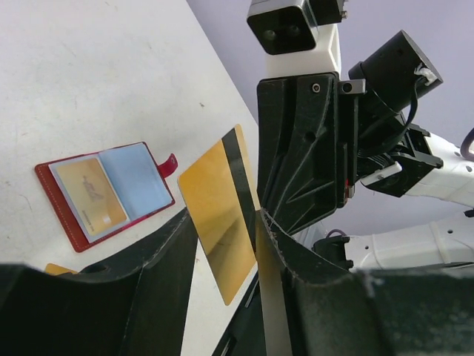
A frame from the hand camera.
Tell me the width of the wallet in the real world. Roughly is fine. Tell me briefly.
Answer:
The wallet: about 10 cm.
Does the gold credit card at (99, 211) fit in 10 cm of space side to side? (Y/N)
Answer:
Y.
If I'm looking through this camera, how far away is the card holder? Roughly is fine. Answer in a sentence.
Answer:
The card holder sits about 38 cm away.
Quick one: depth of the gold credit card at (99, 211)? Roughly is fine. Tell me briefly.
Answer:
Approximately 33 cm.
Sanity check: how long is the gold credit card at (99, 211) really? Roughly is fine. Tell me briefly.
Answer:
9 cm or so.
